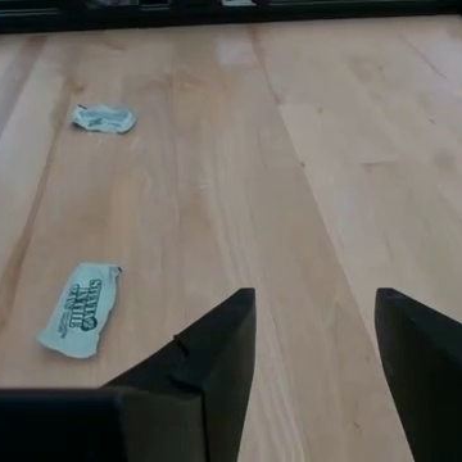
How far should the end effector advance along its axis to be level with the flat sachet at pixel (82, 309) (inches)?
3.8
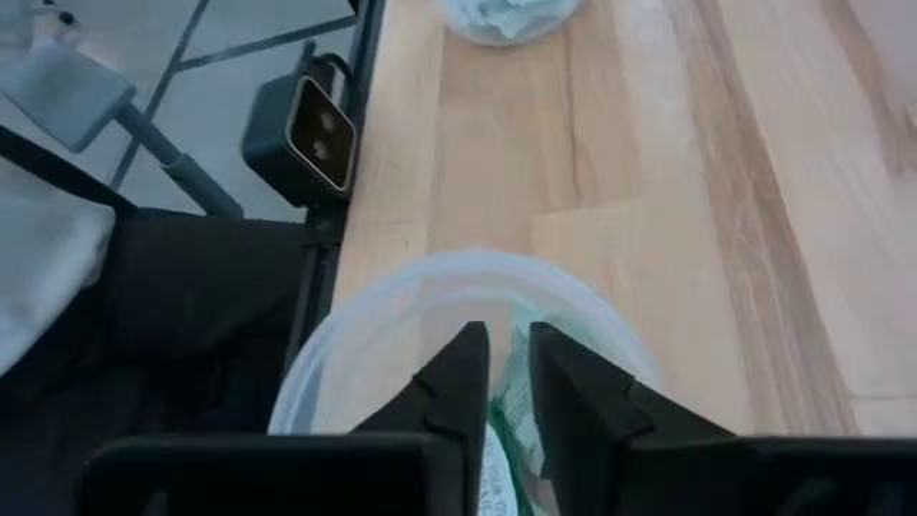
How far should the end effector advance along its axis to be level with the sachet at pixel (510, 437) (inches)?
0.9
